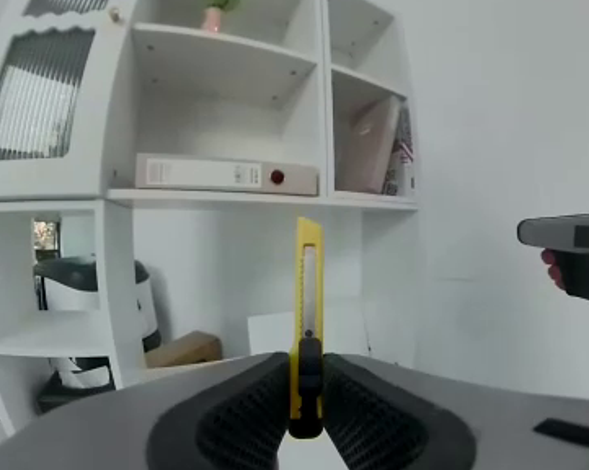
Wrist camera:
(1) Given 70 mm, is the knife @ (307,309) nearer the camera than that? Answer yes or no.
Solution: No
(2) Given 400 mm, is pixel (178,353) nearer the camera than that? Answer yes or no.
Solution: No
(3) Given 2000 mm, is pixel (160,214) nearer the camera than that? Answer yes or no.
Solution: Yes
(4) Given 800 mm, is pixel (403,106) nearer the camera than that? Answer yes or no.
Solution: Yes
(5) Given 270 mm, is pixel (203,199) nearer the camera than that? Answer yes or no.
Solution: No
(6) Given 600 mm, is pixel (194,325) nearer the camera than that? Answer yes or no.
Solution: No
